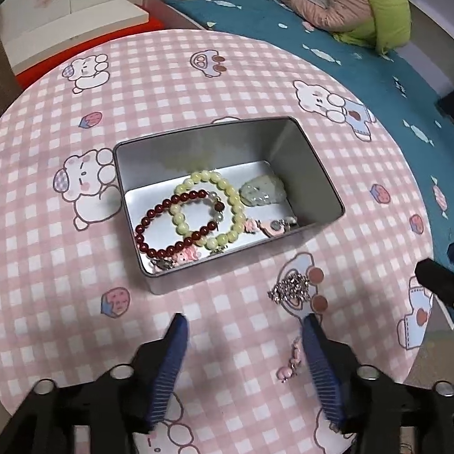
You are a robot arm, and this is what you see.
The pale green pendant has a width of 1 inch.
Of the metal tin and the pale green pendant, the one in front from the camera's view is the metal tin.
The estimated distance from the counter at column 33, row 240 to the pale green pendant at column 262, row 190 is 8 inches.
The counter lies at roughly 7 inches from the camera.
